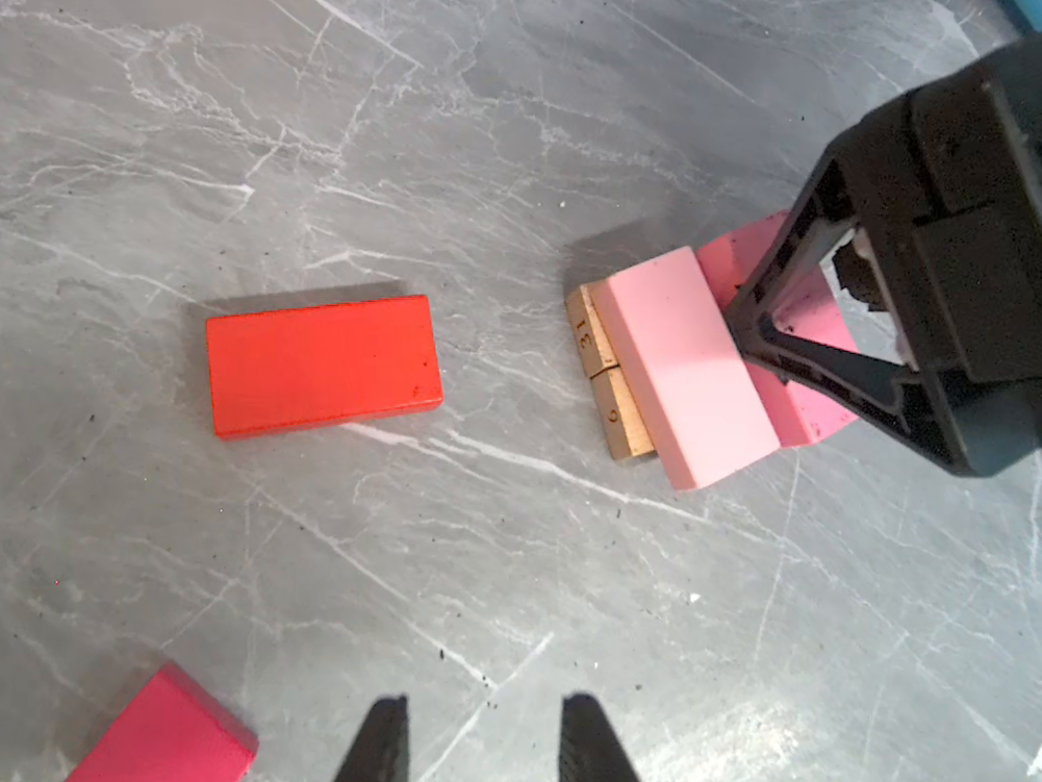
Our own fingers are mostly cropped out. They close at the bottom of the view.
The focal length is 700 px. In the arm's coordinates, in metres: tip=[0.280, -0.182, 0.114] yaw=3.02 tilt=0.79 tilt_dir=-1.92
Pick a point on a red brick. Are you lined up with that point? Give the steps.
Red brick: at (323, 362)
Spot straight below the gripper: (394, 656)
Gap right in the picture ~ -0.023 m
Gap up in the picture ~ 0.072 m
Picture right, in the arm's axes = (cos(yaw), sin(yaw)) = (cos(3.02), sin(3.02)) = (-0.993, 0.121)
Picture up, in the arm's axes = (-sin(yaw), cos(yaw)) = (-0.121, -0.993)
Move = gap right * picture right + gap up * picture up = -0.023 * (-0.993, 0.121) + 0.072 * (-0.121, -0.993) = (0.014, -0.074) m
Target = tip + move = (0.280, -0.182) + (0.014, -0.074) = (0.294, -0.256) m
Distance to move = sqrt(0.014**2 + (-0.074)**2) = 0.075 m
Lined up (within 0.02 m)? 0.075 >= 0.02, so no
